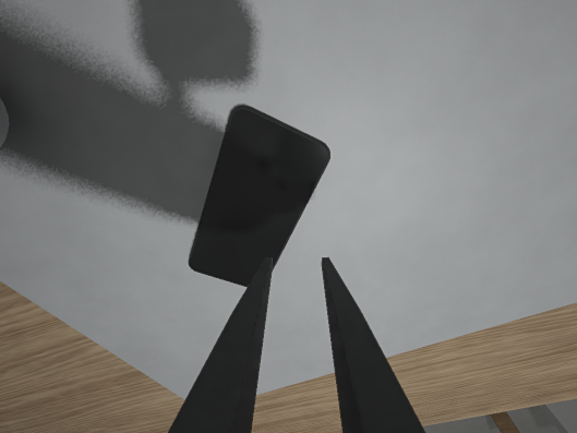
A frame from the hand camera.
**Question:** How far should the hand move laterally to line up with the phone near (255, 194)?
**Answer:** 0.030m left, approximately.

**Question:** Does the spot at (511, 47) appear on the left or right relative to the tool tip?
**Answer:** The answer is right.

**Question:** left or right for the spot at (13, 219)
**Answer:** Left for the spot at (13, 219).

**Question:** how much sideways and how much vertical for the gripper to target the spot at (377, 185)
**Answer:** Move 0.062m right and 0.021m up.

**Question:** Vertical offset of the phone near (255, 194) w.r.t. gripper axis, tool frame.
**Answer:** I'd say 0.018m up.

